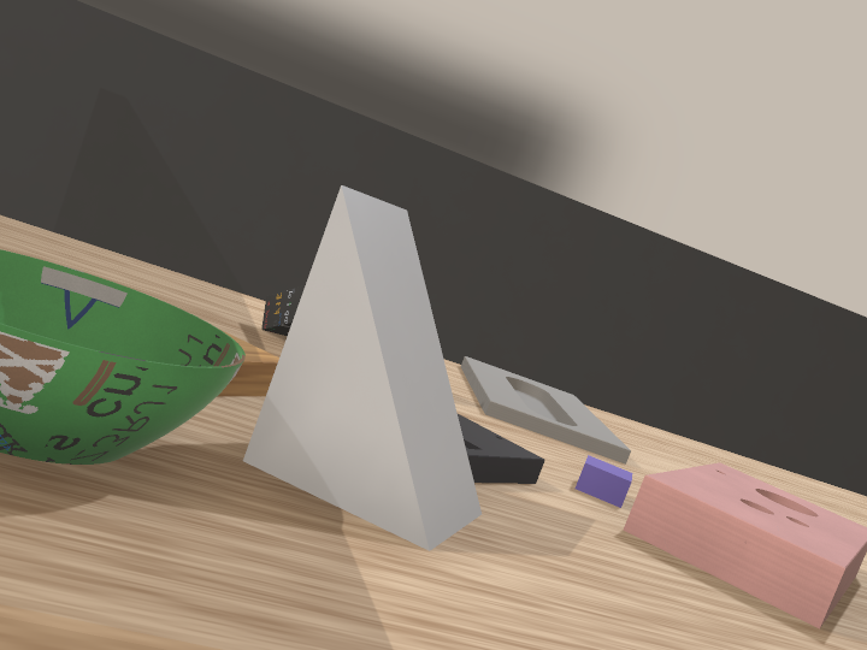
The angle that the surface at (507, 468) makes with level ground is 90°.
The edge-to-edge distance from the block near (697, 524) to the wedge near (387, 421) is 0.112 meters.
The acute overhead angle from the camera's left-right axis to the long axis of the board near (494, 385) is 86°.
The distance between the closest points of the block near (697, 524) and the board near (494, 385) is 0.072 meters.
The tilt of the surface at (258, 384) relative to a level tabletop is 90°.
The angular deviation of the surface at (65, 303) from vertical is 25°.
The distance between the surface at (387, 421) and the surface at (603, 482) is 0.243 meters.
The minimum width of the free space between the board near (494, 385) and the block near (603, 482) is 0.118 meters.
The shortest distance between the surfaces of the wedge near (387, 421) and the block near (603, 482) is 0.147 meters.
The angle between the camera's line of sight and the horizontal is 6°.
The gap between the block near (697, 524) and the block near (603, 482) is 0.019 meters.
